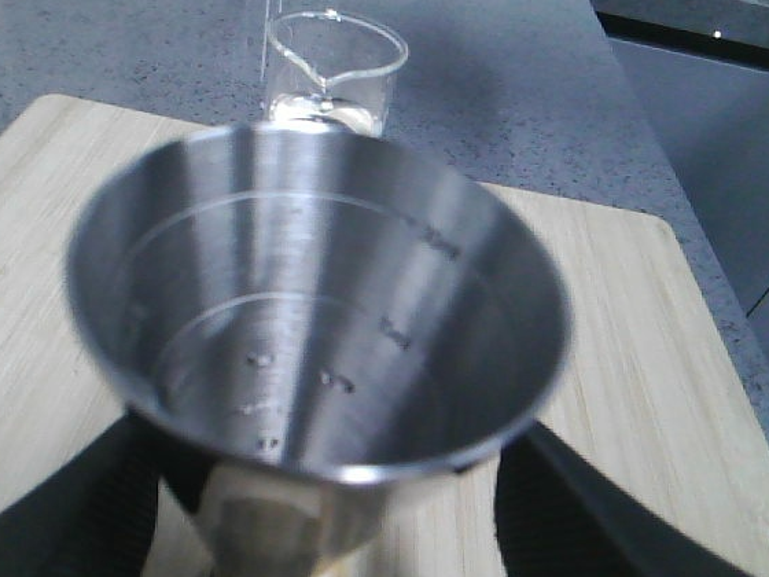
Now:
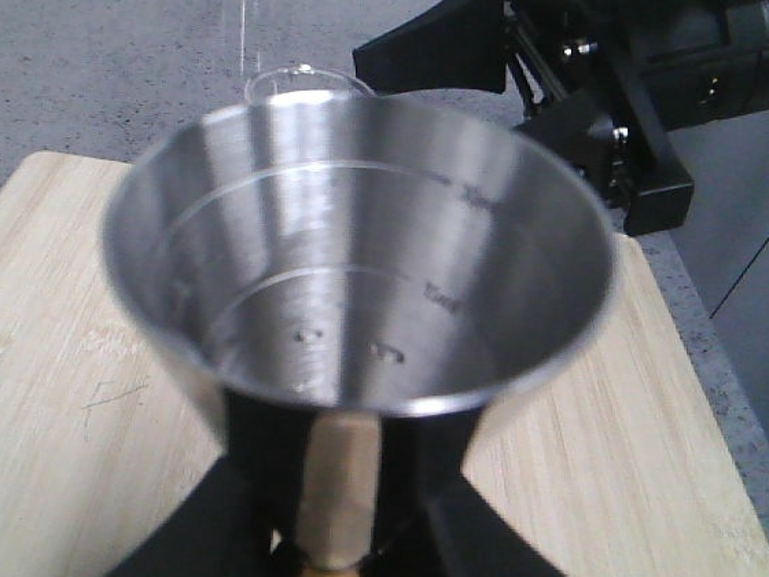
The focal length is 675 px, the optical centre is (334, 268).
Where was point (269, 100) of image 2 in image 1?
moved
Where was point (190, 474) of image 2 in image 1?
hidden
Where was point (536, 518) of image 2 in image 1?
hidden
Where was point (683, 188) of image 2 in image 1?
moved
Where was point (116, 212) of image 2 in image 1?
moved
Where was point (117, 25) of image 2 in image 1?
out of view
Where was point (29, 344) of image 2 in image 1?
[24, 275]
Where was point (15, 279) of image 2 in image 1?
[15, 212]
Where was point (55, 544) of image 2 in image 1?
[35, 475]
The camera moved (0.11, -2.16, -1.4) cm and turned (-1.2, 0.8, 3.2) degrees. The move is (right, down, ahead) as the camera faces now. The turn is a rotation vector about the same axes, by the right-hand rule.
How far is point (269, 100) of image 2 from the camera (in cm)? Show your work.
Same point in image 1: it moved, so can't triangulate
Depth by eye ≈ 8.6 cm
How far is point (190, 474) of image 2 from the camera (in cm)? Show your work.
Same point in image 1: hidden, so can't triangulate
Depth by eye ≈ 20.1 cm
